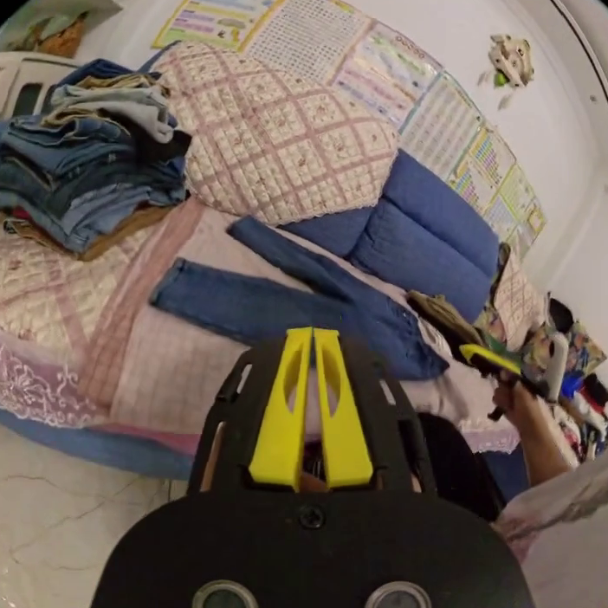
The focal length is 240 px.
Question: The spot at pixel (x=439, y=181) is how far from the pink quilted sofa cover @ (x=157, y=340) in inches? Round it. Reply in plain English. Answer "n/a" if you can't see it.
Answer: Between the pink quilted sofa cover @ (x=157, y=340) and the spot at pixel (x=439, y=181), the distance is 53 inches.

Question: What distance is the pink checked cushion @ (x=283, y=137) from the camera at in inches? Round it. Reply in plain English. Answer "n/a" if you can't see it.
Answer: In this image, the depth of the pink checked cushion @ (x=283, y=137) is roughly 29 inches.

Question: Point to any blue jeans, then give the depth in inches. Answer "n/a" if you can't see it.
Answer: (x=304, y=301), 21 inches

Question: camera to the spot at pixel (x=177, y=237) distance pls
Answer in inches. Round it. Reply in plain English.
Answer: The scene depth at the spot at pixel (x=177, y=237) is 21 inches.

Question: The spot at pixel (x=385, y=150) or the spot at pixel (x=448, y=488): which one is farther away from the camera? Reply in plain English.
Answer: Between the spot at pixel (x=385, y=150) and the spot at pixel (x=448, y=488), the greater distance from the camera belongs to the spot at pixel (x=385, y=150).

